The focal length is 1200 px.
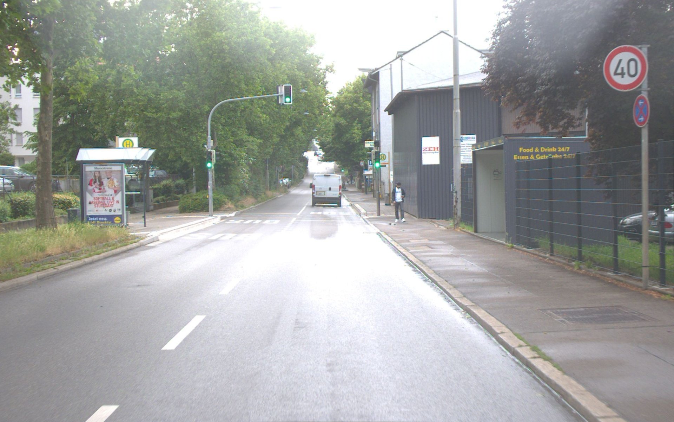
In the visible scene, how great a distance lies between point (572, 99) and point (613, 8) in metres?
3.16

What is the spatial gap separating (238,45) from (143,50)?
3366 centimetres

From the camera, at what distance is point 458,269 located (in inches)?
845

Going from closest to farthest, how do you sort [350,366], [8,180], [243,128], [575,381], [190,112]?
[575,381] → [350,366] → [8,180] → [190,112] → [243,128]

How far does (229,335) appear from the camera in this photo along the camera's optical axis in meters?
12.7

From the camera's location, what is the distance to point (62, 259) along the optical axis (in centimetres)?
2313

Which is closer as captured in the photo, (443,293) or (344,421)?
(344,421)

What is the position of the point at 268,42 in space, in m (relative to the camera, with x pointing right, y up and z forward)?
(-3.62, 8.82, 65.17)

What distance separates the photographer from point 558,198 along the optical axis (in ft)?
75.7

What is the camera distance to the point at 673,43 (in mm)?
18597

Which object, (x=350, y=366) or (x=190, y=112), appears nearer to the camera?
(x=350, y=366)

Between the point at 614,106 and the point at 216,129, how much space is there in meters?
50.3

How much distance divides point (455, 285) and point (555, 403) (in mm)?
9893

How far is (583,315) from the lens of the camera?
1335cm

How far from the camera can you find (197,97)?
66402mm

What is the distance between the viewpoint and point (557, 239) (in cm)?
2580

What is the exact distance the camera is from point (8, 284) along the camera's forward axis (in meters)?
17.6

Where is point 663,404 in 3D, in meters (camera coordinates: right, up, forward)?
(2.18, -1.30, 7.97)

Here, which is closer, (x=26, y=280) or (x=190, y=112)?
(x=26, y=280)

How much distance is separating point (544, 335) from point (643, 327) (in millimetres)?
988

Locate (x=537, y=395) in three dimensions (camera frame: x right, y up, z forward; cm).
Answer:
(151, -140, 896)

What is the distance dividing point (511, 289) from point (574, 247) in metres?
7.14

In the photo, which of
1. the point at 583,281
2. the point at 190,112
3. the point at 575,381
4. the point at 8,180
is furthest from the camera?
the point at 190,112
